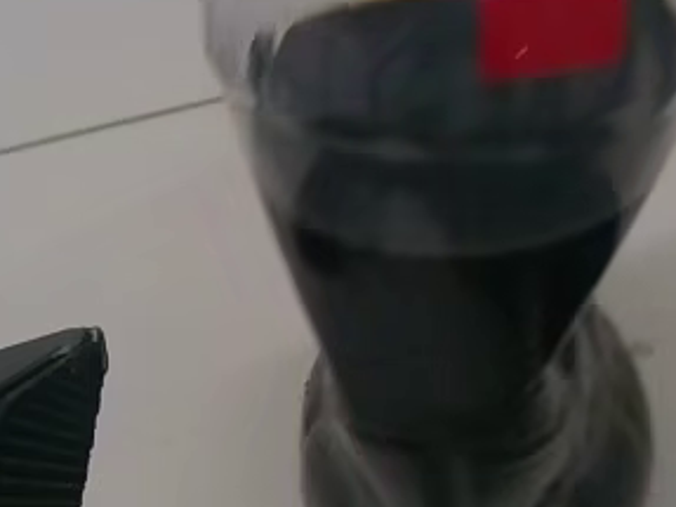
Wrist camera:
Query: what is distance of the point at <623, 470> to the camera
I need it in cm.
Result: In camera coordinates, the point at <623, 470> has a depth of 13.6 centimeters.
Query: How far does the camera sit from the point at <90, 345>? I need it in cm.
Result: Relative to the camera, the point at <90, 345> sits at a depth of 9.7 centimeters.
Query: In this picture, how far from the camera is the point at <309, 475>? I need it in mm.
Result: The estimated depth of the point at <309, 475> from the camera is 138 millimeters.
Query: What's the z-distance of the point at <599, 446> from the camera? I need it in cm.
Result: From where the picture was taken, the point at <599, 446> is about 13.2 centimeters away.
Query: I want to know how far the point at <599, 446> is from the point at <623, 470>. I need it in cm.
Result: The segment joining the point at <599, 446> and the point at <623, 470> has a length of 0.7 centimeters.
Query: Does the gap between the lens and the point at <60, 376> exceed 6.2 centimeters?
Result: yes
